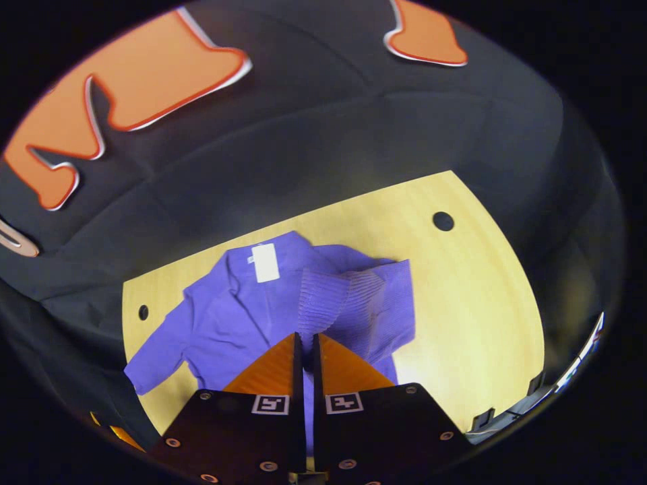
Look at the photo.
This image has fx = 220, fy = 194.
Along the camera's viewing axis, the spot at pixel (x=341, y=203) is 0.514 meters out.
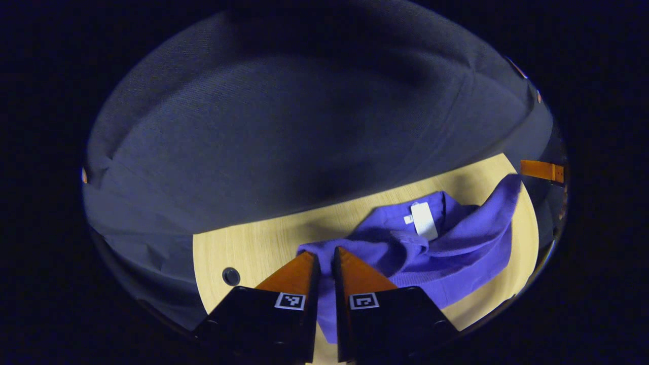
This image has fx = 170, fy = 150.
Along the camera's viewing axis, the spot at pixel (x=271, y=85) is 0.078 meters out.
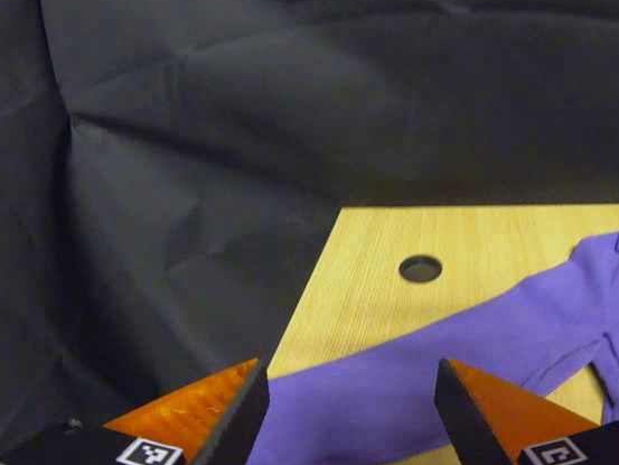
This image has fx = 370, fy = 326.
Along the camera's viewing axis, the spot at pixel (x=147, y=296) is 0.670 meters out.
